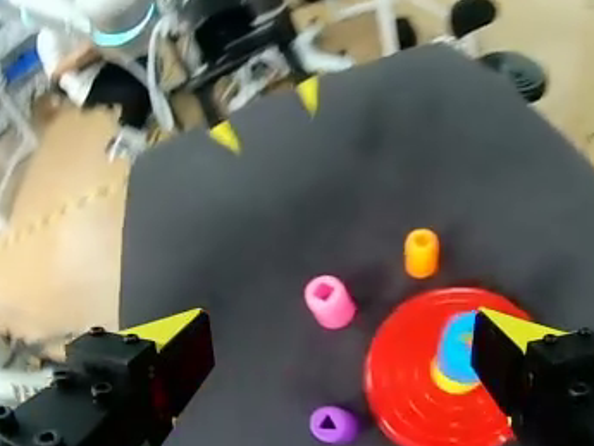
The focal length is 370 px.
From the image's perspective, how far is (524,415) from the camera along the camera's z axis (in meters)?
0.066

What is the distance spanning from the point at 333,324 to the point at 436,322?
10.2 centimetres

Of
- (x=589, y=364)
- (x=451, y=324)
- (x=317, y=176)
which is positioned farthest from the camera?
(x=317, y=176)

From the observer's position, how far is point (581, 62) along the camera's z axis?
56.14 inches

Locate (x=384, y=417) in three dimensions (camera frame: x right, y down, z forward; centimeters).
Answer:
(7.0, 17.3, 28.1)

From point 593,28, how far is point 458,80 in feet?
7.333

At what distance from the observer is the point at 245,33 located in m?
0.349

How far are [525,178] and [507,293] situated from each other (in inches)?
6.43

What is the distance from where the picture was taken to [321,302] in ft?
1.082

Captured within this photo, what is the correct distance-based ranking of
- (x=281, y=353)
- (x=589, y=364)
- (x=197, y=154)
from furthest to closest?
(x=197, y=154) > (x=281, y=353) > (x=589, y=364)

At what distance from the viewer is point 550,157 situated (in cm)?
39.2

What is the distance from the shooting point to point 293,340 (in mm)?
375

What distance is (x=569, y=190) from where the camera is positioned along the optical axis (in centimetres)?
35.8

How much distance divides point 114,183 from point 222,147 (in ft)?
6.314

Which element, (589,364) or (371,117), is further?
(371,117)

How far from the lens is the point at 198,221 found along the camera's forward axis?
1.704 feet

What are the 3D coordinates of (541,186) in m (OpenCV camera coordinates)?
(0.299, -0.040, 0.375)

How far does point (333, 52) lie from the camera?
2.129 meters

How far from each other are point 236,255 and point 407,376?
0.846 ft

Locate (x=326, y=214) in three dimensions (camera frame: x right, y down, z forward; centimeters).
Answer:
(3.7, -1.1, 45.8)

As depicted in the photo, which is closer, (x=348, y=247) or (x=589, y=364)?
(x=589, y=364)

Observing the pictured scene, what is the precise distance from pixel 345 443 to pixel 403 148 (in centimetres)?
37.9

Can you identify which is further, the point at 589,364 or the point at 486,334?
the point at 486,334
